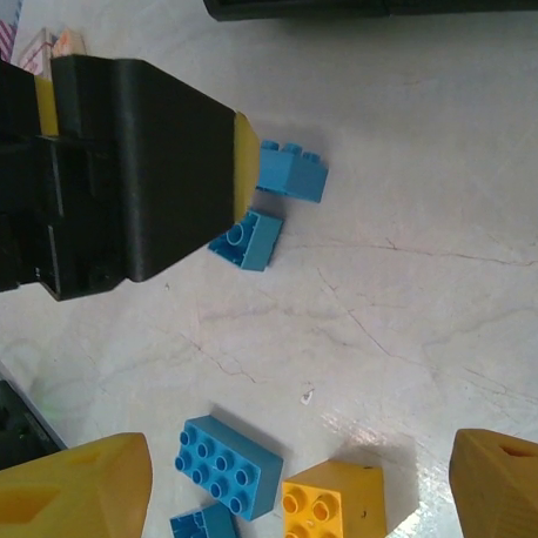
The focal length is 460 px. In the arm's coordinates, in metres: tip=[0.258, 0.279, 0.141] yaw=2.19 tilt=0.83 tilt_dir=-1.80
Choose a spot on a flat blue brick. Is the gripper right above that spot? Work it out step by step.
Flat blue brick: pixel (229, 466)
Where the gripper would land: (476, 396)
Offset right in the picture ≈ -0.129 m
Offset up in the picture ≈ -0.043 m
Picture right, in the arm's axes = (cos(yaw), sin(yaw)) = (cos(2.19), sin(2.19)) = (-0.580, 0.814)
Picture up, in the arm's axes = (-sin(yaw), cos(yaw)) = (-0.814, -0.580)
Move = offset right × picture right + offset up × picture up = -0.129 × (-0.580, 0.814) + (-0.043) × (-0.814, -0.580) = (0.110, -0.080) m
Goal = tip + move = (0.258, 0.279) + (0.110, -0.080) = (0.368, 0.199) m
Length of the move = √(0.110² + (-0.080)²) = 0.136 m
Lined up (within 0.02 m)? 0.136 ≥ 0.02, so no
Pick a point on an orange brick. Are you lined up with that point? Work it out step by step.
Orange brick: pixel (333, 511)
Where the gripper would land: (476, 396)
Offset right in the picture ≈ -0.050 m
Offset up in the picture ≈ -0.046 m
Picture right, in the arm's axes = (cos(yaw), sin(yaw)) = (cos(2.19), sin(2.19)) = (-0.580, 0.814)
Picture up, in the arm's axes = (-sin(yaw), cos(yaw)) = (-0.814, -0.580)
Move = offset right × picture right + offset up × picture up = -0.050 × (-0.580, 0.814) + (-0.046) × (-0.814, -0.580) = (0.066, -0.014) m
Goal = tip + move = (0.258, 0.279) + (0.066, -0.014) = (0.324, 0.265) m
Length of the move = √(0.066² + (-0.014)²) = 0.067 m
Lined up (within 0.02 m)? 0.067 ≥ 0.02, so no
